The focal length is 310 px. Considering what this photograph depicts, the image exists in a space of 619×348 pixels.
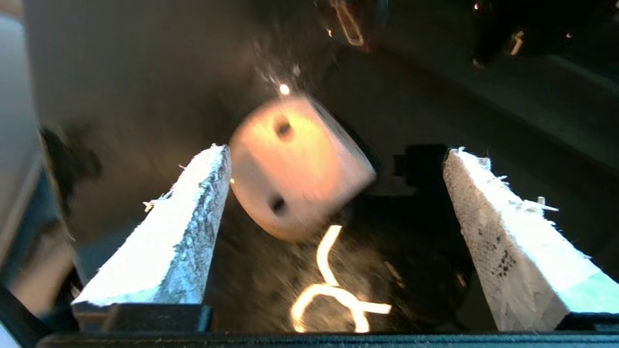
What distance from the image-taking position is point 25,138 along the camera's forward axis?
0.61 meters

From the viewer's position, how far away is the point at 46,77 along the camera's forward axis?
25.7cm

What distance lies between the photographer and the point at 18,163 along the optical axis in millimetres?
624

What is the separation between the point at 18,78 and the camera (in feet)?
1.78

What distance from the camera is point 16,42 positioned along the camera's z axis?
20.29 inches
